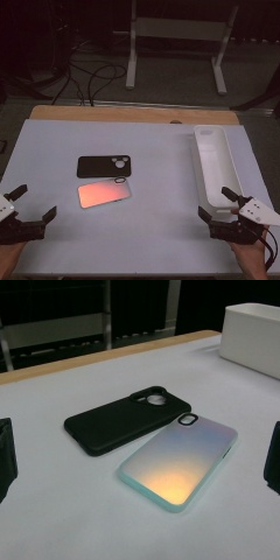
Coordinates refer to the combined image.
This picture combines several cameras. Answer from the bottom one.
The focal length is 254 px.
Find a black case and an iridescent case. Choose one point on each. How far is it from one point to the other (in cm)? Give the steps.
Black case: at (126, 419), depth ≈ 31.8 cm
Iridescent case: at (178, 461), depth ≈ 26.1 cm
Offset in the image plane ≈ 6.8 cm
Depth offset = 31.8 - 26.1 = 5.7 cm
Total distance = √(offset in the image plane² + depth offset²) = √(6.8² + 5.7²) = 8.9 cm
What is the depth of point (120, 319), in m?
2.43
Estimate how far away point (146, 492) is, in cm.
23.2
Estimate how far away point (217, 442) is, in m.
0.29
